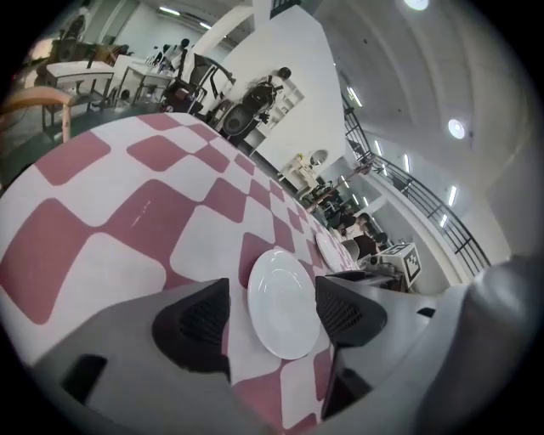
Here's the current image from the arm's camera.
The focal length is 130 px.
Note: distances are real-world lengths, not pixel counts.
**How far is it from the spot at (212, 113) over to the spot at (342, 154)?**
Around 371 cm.

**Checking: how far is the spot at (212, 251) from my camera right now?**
Depth: 13 cm.

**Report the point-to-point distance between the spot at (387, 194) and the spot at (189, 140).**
That's roughly 520 cm.

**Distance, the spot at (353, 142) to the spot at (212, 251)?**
696 cm

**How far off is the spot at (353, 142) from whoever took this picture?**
Estimated at 482 cm.

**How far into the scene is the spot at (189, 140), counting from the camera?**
Close to 20 cm.

